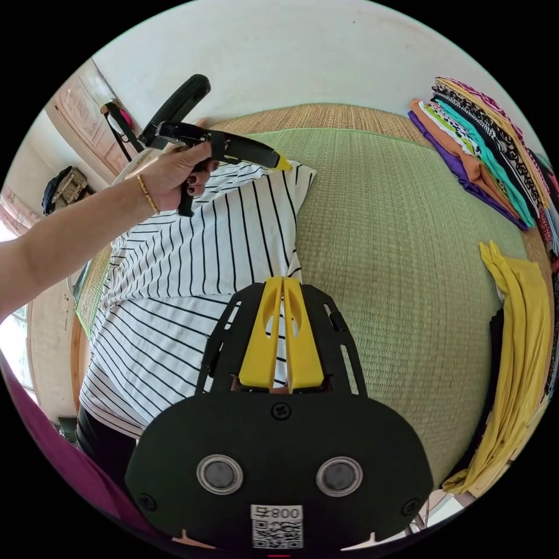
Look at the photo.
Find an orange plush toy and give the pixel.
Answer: I can't tell, because I don't see any orange plush toy.
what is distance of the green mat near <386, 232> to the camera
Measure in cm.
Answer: The depth is 20.6 cm.
